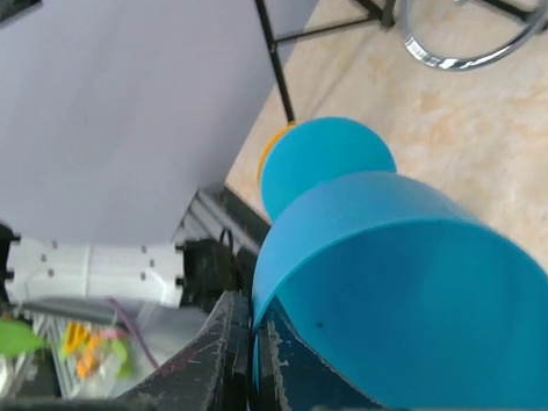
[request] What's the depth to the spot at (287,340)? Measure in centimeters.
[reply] Around 10.1 centimeters
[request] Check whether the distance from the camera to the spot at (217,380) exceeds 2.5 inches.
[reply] Yes
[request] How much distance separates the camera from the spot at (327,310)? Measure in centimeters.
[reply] Around 17.3 centimeters
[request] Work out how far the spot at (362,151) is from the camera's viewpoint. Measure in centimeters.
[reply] Around 26.7 centimeters
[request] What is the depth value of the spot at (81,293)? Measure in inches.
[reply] Around 22.5 inches
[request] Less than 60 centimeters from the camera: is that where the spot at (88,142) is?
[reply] No
